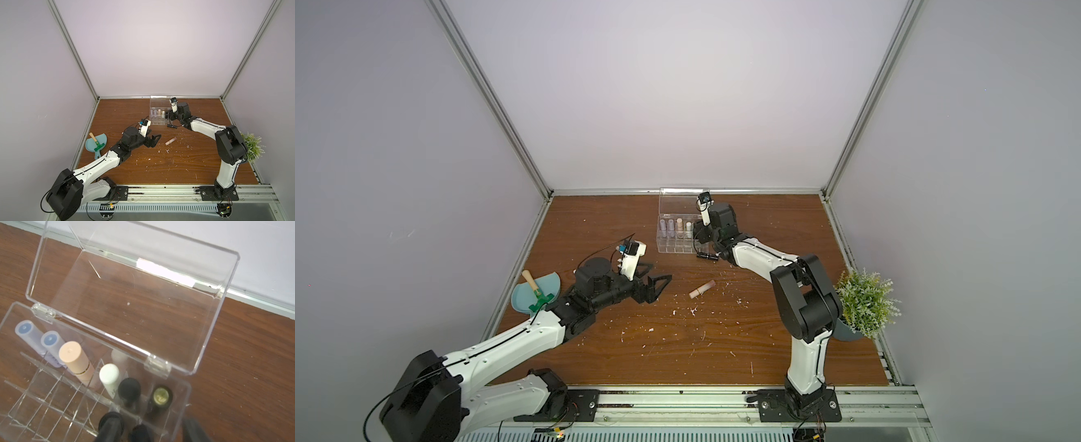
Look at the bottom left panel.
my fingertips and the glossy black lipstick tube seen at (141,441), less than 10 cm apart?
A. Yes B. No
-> A
